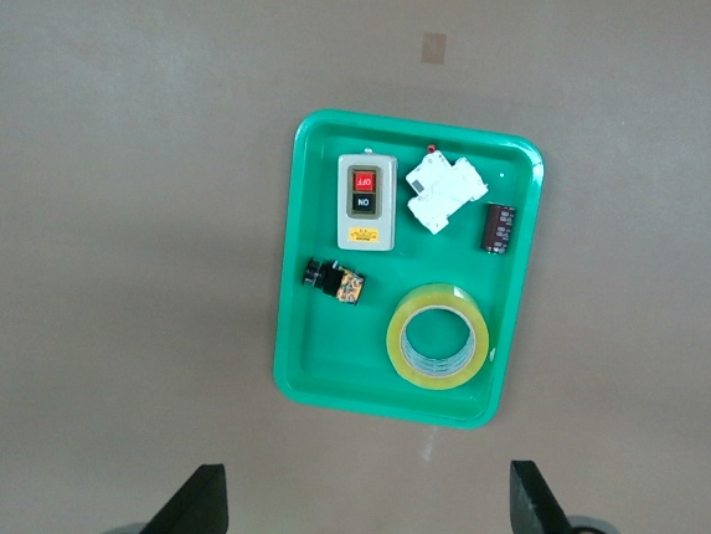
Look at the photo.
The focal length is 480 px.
Teleop here, how wide is the green tray so I can set the jaws? -> 26.4 centimeters
What is the depth value of the green tray? -> 58.4 centimeters
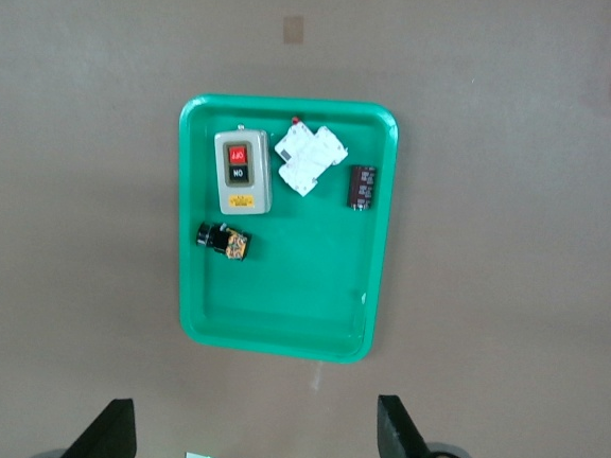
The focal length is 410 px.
What is the depth value of the green tray? -> 56.8 centimeters
